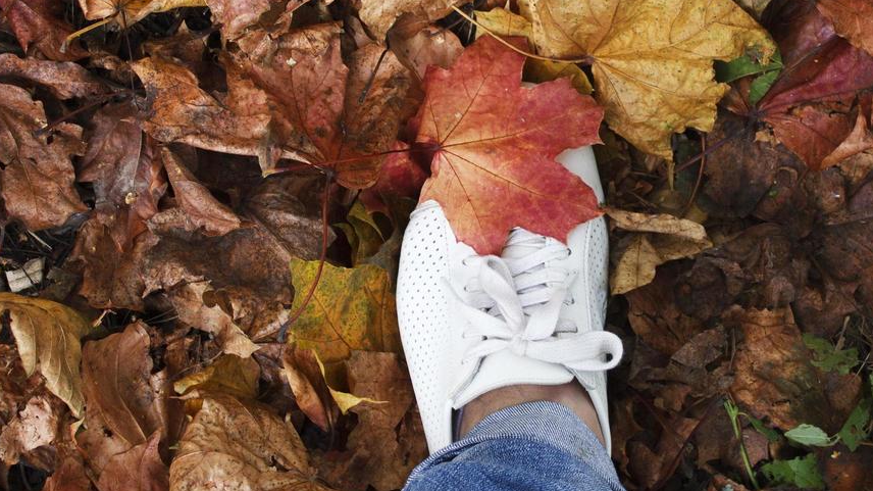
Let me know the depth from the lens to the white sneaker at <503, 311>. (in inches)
23.7 inches
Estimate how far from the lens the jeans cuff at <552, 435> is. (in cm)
54.9 centimeters
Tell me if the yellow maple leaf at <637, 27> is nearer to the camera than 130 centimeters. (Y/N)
Y
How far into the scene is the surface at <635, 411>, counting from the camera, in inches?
25.3 inches
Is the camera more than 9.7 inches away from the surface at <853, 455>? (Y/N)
Y
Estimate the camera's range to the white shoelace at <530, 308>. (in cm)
61.8 centimeters
